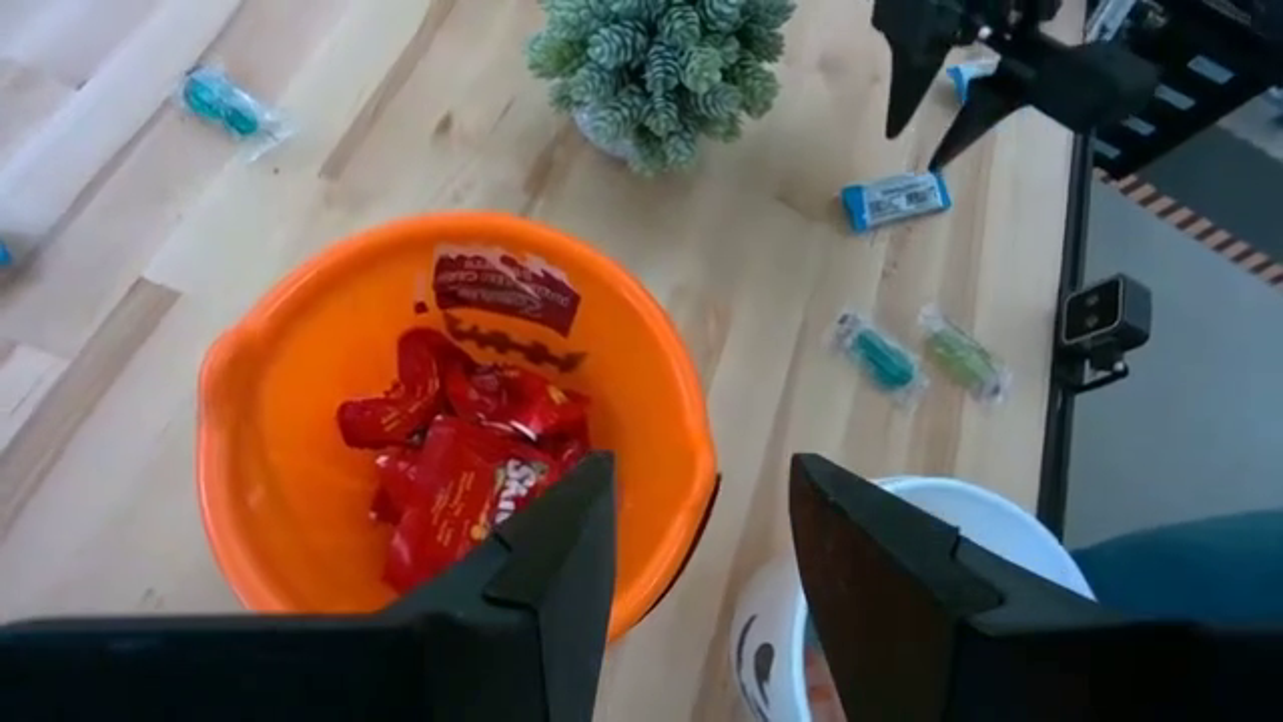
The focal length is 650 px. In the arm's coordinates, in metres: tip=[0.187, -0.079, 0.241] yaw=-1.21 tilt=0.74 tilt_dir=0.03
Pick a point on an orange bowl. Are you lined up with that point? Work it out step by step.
Orange bowl: pixel (550, 309)
Where the gripper would land if lowered vertically: (533, 561)
Error right in the image ≈ -0.009 m (measured parallel to the ground, though from here the point appears right of the landing spot)
Error up in the image ≈ 0.098 m
Image right, in the arm's axes = (cos(yaw), sin(yaw)) = (cos(-1.21), sin(-1.21)) = (0.353, -0.936)
Image up, in the arm's axes = (-sin(yaw), cos(yaw)) = (0.936, 0.353)
Move = error right × image right + error up × image up = -0.009 × (0.353, -0.936) + 0.098 × (0.936, 0.353) = (0.089, 0.043) m
Target = tip + move = (0.187, -0.079) + (0.089, 0.043) = (0.276, -0.036) m
Length of the move = √(0.089² + 0.043²) = 0.099 m
Lined up (within 0.02 m)? 0.099 ≥ 0.02, so no
